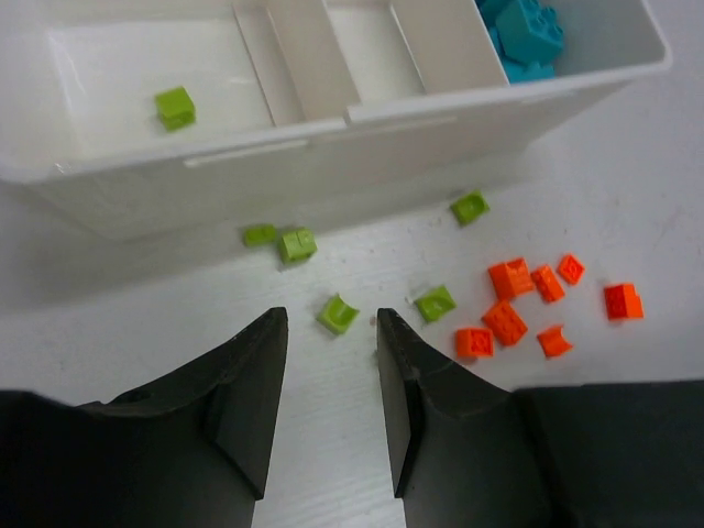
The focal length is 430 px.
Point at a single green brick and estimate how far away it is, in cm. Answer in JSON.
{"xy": [175, 107], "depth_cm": 21.9}
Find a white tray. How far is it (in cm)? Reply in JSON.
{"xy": [330, 165], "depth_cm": 20.0}
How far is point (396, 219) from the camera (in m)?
0.262
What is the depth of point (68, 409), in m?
0.040
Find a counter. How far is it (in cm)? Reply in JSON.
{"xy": [627, 187], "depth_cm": 33.3}
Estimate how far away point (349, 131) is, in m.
0.165
